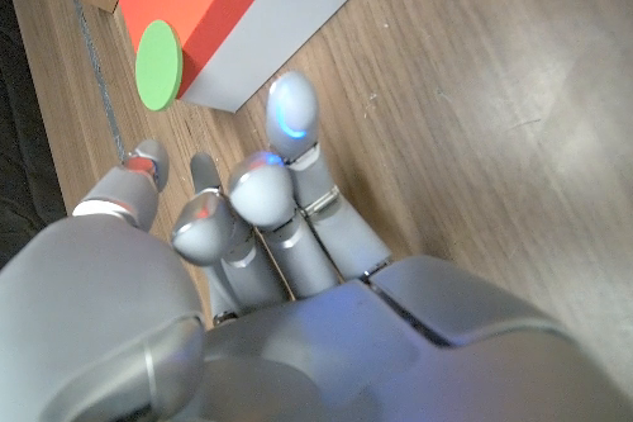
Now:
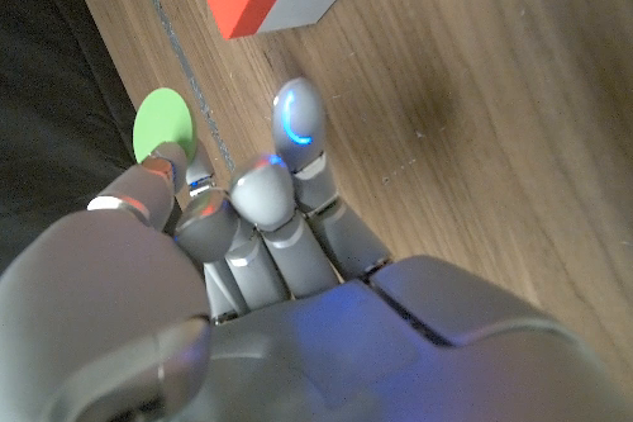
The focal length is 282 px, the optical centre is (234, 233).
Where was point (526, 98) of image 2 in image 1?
[373, 177]
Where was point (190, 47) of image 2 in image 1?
[121, 109]
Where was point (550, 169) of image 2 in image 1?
[394, 234]
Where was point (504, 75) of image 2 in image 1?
[358, 158]
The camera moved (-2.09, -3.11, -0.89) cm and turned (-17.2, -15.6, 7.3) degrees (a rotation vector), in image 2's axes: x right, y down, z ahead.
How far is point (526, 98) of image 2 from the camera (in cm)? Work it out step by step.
Same point in image 1: (373, 177)
Lens distortion: small, but non-square pixels can throw off triangulation
Estimated depth ≈ 13.6 cm
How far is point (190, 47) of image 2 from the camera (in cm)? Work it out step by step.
Same point in image 1: (121, 109)
Lens distortion: small, but non-square pixels can throw off triangulation
Estimated depth ≈ 34.6 cm
